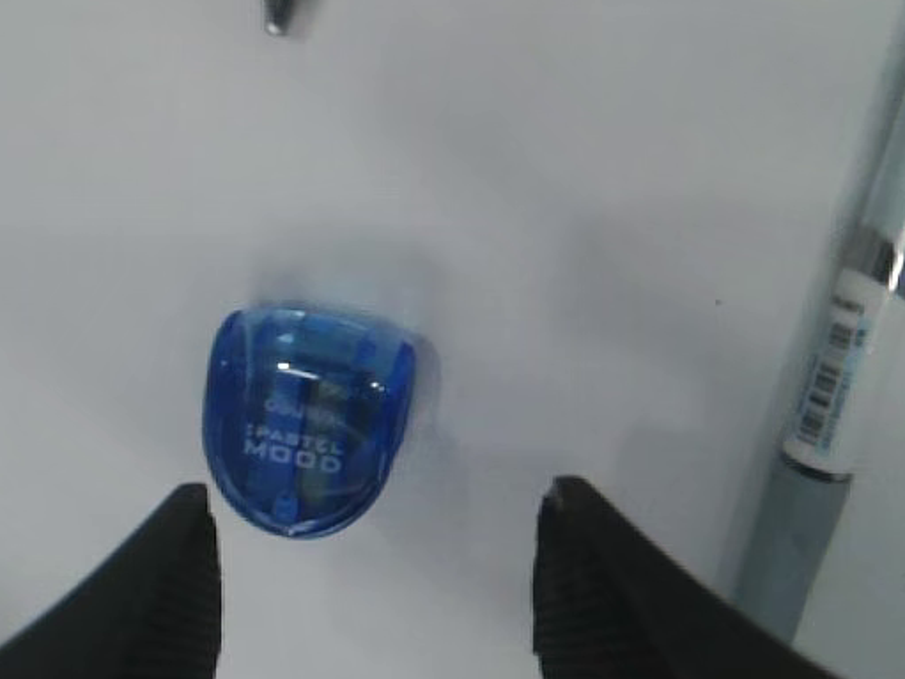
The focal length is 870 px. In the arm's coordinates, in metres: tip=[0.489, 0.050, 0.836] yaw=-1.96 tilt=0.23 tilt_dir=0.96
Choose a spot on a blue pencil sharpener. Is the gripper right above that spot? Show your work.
Blue pencil sharpener: at (309, 422)
Where the gripper would land: (414, 390)
Gap right in the image ≈ -0.017 m
Gap up in the image ≈ -0.004 m
Image right, in the arm's axes = (cos(yaw), sin(yaw)) = (cos(-1.96), sin(-1.96)) = (-0.379, -0.925)
Image up, in the arm's axes = (-sin(yaw), cos(yaw)) = (0.925, -0.379)
Move = gap right × image right + gap up × image up = -0.017 × (-0.379, -0.925) + (-0.004) × (0.925, -0.379) = (0.003, 0.017) m
Target = tip + move = (0.489, 0.050) + (0.003, 0.017) = (0.492, 0.067) m
Distance to move = √(0.003² + 0.017²) = 0.017 m
Lined up (within 0.02 m)? 0.017 < 0.02, so yes
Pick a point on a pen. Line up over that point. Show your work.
Pen: at (866, 330)
Where the gripper would land: (414, 390)
Gap right in the image ≈ 0.073 m
Gap up in the image ≈ 0.015 m
Image right, in the arm's axes = (cos(yaw), sin(yaw)) = (cos(-1.96), sin(-1.96)) = (-0.379, -0.925)
Image up, in the arm's axes = (-sin(yaw), cos(yaw)) = (0.925, -0.379)
Move = gap right × image right + gap up × image up = 0.073 × (-0.379, -0.925) + 0.015 × (0.925, -0.379) = (-0.014, -0.073) m
Target = tip + move = (0.489, 0.050) + (-0.014, -0.073) = (0.475, -0.023) m
Distance to move = √((-0.014)² + (-0.073)²) = 0.074 m
Lined up before the move (within 0.02 m)? 0.074 ≥ 0.02, so no
